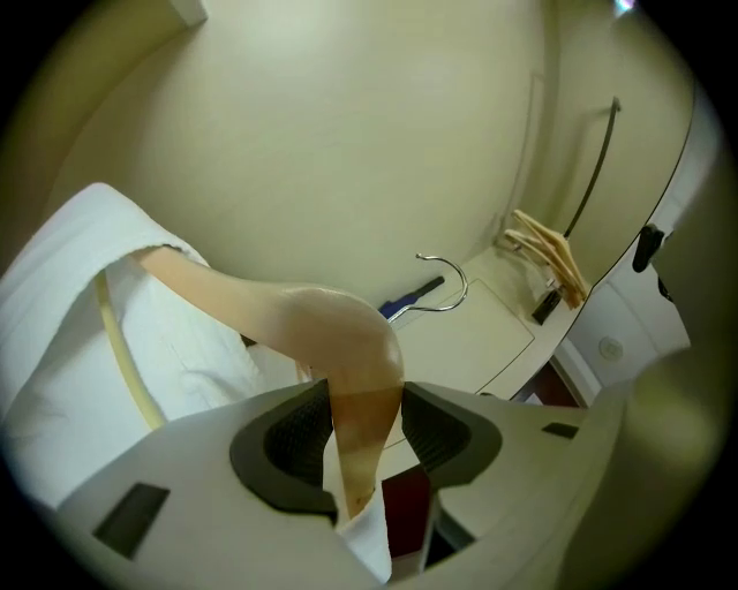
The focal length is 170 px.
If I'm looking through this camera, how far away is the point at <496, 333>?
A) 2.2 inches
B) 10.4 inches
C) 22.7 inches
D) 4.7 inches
C) 22.7 inches
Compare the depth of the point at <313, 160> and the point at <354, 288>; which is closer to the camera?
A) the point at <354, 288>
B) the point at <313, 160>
B) the point at <313, 160>
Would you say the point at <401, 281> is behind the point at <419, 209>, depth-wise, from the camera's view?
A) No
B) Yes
B) Yes
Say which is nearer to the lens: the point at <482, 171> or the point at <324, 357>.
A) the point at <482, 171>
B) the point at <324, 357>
B) the point at <324, 357>
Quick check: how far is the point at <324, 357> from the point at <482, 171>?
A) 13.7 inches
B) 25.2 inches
B) 25.2 inches
